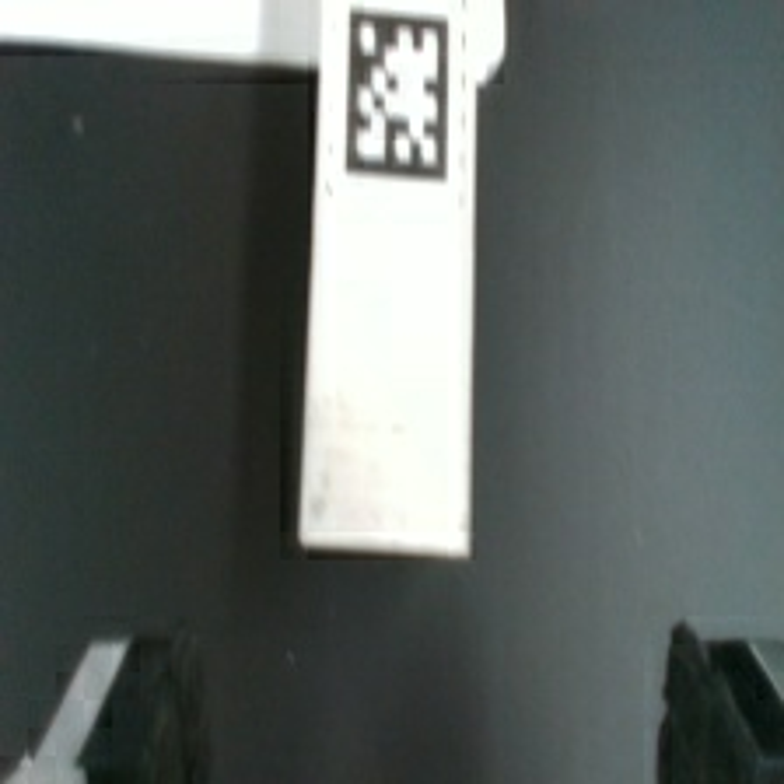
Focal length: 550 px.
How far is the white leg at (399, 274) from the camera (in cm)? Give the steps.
True size: about 2.9 cm
Endpoints: (312, 271), (469, 278)
Apparent size = sqrt((469 - 312)^2 + (278 - 271)^2) = 157 px
Depth = focal length * true size / apparent size = 550 * 2.9 / 157 = 10.2 cm
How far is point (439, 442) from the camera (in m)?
0.10
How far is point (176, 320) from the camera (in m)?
0.13
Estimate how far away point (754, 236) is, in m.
0.14
